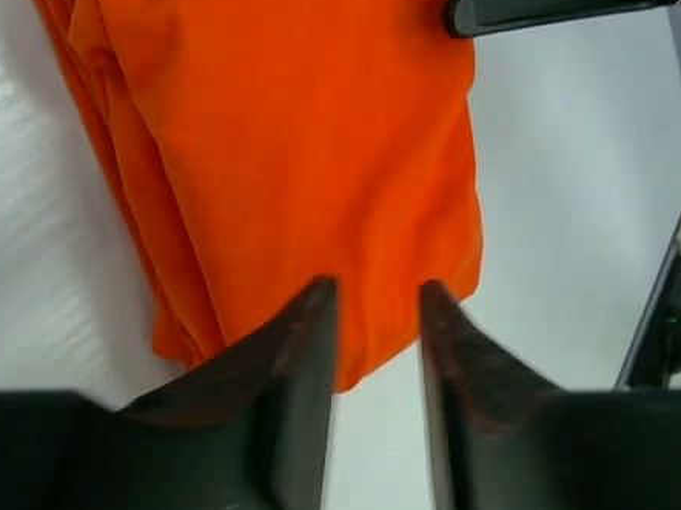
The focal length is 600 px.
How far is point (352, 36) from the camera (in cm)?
21.5
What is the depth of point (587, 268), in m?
0.484
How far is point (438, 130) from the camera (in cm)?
24.3
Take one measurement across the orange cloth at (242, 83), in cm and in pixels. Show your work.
Physical size ≈ 13.5 cm
Opposite edges: (92, 139), (439, 12)
Apparent size = √((439 − 92)² + (139 − 12)²) = 370 px
